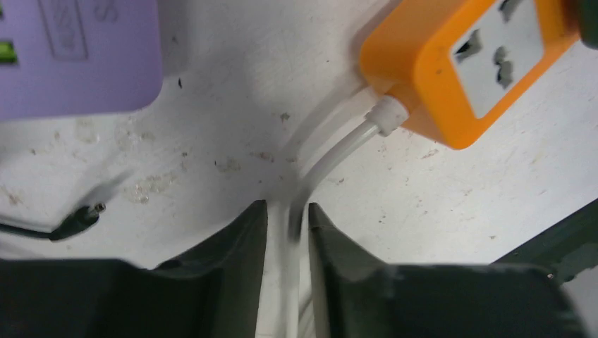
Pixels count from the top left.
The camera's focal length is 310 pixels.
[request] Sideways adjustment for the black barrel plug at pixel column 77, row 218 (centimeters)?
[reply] left 7.2
